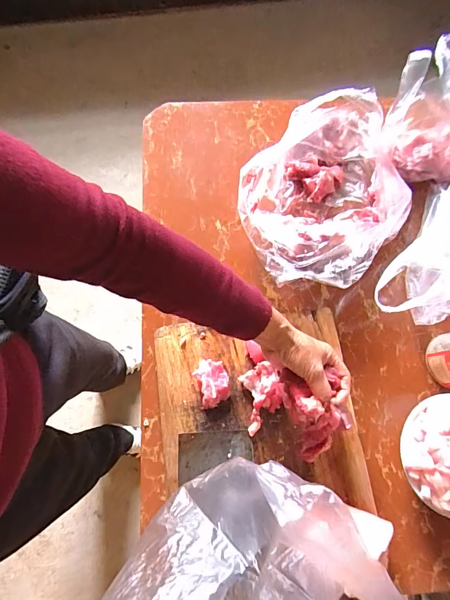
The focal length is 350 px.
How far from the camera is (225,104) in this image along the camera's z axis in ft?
2.161

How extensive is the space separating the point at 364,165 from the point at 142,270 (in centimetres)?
50.2

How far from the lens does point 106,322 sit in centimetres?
115.2

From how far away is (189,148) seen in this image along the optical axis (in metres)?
0.635

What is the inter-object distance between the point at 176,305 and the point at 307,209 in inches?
14.13

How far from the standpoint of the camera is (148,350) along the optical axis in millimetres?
530

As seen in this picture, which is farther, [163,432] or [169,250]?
[163,432]

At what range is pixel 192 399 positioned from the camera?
19.49 inches

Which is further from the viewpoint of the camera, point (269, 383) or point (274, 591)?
point (269, 383)

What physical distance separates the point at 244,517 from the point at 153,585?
0.268ft

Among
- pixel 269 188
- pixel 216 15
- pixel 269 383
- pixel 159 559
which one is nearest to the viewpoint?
pixel 159 559

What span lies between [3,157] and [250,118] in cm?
55.6

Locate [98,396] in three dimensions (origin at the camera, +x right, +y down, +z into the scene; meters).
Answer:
(-0.410, 0.313, 1.125)

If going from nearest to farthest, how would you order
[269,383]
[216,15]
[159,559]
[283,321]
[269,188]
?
1. [159,559]
2. [283,321]
3. [269,383]
4. [269,188]
5. [216,15]

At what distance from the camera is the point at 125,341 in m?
1.121

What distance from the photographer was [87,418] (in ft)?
3.626

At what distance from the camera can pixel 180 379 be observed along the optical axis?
501mm

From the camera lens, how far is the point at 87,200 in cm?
24.2

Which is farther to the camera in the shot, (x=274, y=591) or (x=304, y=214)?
(x=304, y=214)

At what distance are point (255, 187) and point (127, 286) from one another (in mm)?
335

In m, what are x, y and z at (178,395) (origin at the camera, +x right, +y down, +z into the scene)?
(-0.066, 0.136, 0.495)

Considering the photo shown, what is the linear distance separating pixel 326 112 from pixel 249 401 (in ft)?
1.527

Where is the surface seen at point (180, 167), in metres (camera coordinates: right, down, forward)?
(-0.079, -0.236, 0.615)
